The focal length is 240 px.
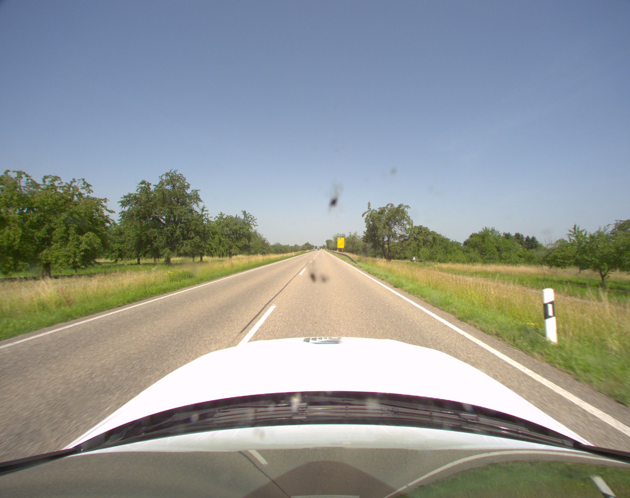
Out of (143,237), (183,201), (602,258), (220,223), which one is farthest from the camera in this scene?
(220,223)

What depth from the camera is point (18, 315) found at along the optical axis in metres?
5.92

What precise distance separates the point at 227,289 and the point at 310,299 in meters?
3.77

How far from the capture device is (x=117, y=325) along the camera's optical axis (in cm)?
473

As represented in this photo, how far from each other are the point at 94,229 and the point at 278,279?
689 inches

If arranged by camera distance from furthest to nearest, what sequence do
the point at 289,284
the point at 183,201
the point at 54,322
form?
the point at 183,201, the point at 289,284, the point at 54,322

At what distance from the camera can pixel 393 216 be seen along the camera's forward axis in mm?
24920

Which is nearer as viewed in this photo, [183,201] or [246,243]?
[183,201]

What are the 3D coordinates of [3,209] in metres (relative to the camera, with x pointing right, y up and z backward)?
(-19.43, 2.32, -14.49)

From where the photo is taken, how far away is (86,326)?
464 centimetres

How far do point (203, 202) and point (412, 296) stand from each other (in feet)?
99.5

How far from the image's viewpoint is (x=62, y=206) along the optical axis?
51.3 ft

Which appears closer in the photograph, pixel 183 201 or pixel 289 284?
pixel 289 284

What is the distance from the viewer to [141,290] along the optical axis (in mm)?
8523

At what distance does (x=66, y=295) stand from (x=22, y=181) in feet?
45.8

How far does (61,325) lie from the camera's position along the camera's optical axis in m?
4.78

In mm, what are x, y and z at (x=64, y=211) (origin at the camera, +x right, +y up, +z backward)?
(-17686, 2458, -16349)

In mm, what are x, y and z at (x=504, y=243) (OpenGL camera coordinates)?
(55973, 1155, -71253)

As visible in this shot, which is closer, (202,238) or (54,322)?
(54,322)

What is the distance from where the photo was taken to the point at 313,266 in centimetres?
2009

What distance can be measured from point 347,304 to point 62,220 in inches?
796

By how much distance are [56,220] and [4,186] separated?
2890 mm

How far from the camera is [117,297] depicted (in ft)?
24.8
